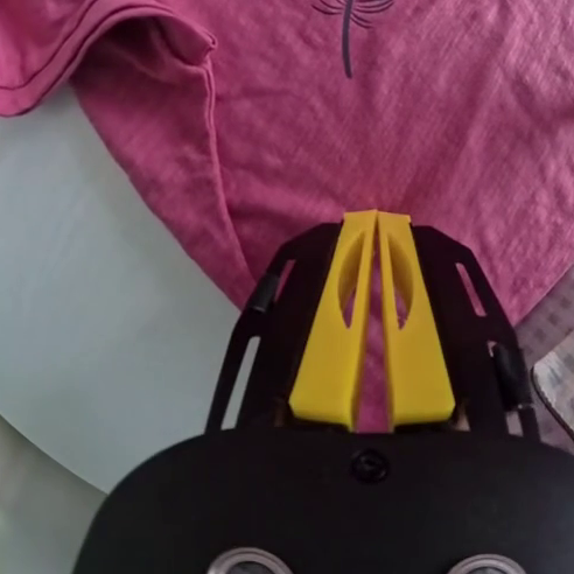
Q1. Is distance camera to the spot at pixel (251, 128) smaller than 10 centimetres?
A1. no

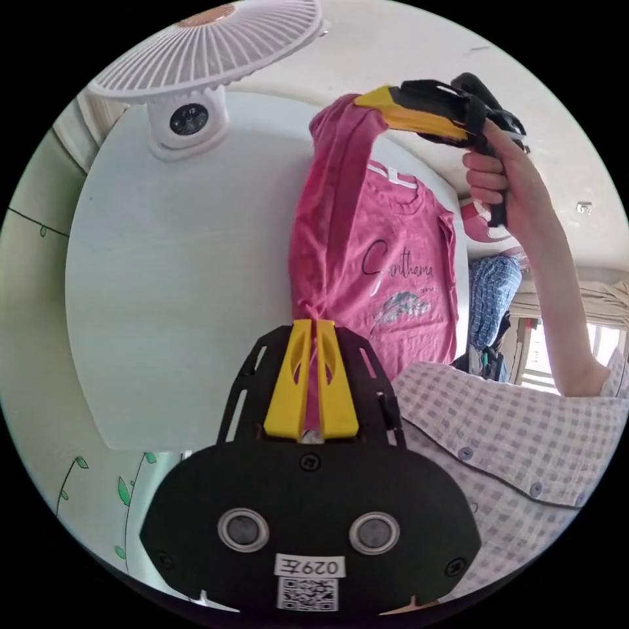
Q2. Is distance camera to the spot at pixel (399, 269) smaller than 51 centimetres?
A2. yes

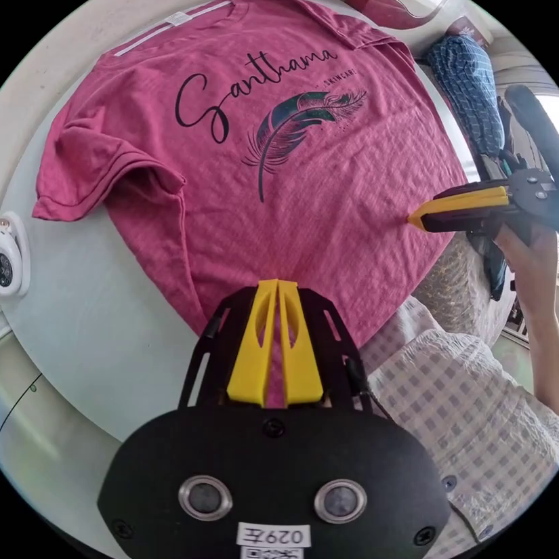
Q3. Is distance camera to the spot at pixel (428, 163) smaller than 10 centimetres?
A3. no

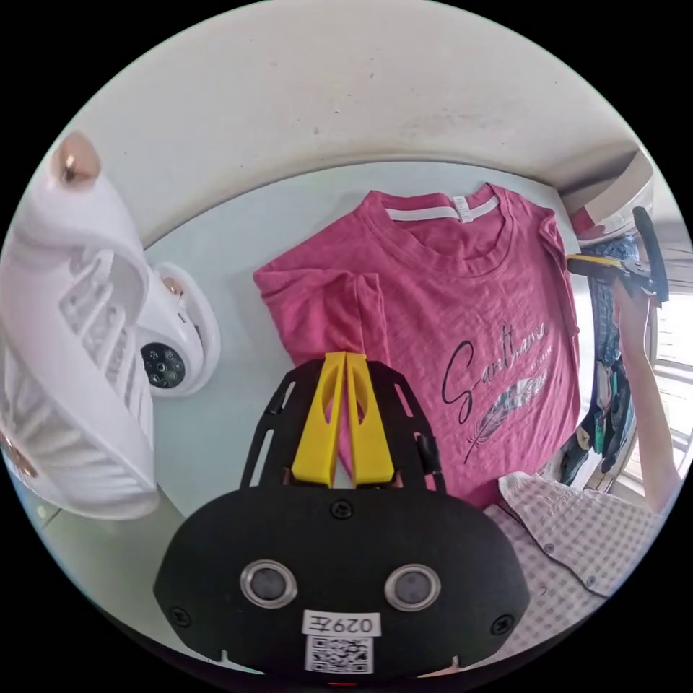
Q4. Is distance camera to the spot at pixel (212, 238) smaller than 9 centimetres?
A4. no

